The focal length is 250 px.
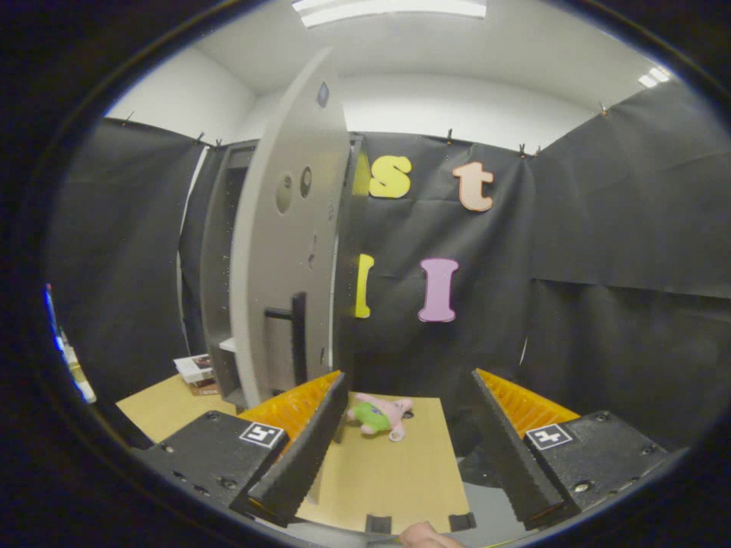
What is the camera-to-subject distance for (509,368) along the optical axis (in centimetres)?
92.0

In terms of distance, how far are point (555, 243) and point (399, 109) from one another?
115.9cm

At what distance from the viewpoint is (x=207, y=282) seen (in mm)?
574

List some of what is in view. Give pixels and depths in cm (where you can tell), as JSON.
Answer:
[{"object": "grey shoe cabinet", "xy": [217, 252], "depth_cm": 60.6}, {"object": "wooden table", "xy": [391, 479]}, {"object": "black handle", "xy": [297, 329]}]

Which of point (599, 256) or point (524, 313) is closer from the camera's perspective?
point (599, 256)

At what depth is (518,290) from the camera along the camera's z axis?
0.917 metres

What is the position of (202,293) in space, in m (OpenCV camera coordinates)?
(-0.450, 0.057, 0.553)

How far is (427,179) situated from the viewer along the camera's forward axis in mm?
1002

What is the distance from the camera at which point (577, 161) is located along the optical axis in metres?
0.554

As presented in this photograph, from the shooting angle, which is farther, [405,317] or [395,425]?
[405,317]

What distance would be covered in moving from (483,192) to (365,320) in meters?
0.848

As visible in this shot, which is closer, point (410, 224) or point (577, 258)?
point (577, 258)

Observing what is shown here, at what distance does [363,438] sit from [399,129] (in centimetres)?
156.8

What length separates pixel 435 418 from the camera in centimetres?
76.6

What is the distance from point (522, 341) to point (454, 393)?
0.437m

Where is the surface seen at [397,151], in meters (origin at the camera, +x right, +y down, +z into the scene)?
(0.130, -0.675, 1.027)

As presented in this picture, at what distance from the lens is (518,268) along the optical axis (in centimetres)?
91.6

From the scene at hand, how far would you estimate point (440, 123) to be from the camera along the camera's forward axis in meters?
1.027
